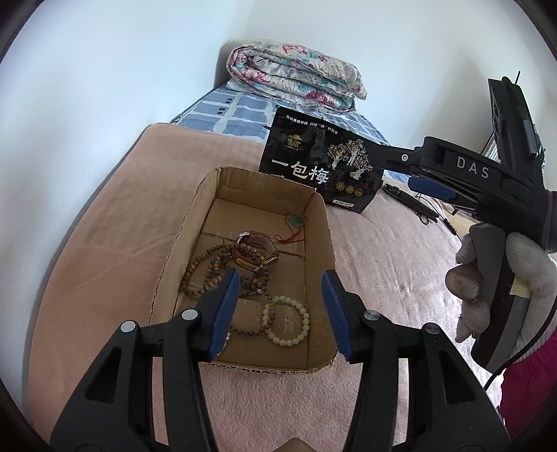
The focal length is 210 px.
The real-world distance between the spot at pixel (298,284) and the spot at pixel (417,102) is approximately 189.4 centimeters.
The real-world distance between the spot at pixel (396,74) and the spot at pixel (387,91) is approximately 17.9 centimeters.
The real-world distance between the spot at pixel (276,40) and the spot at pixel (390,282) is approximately 152.8 centimeters.
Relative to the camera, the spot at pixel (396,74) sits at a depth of 119.4 centimeters.
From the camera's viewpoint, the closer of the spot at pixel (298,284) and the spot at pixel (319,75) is the spot at pixel (298,284).
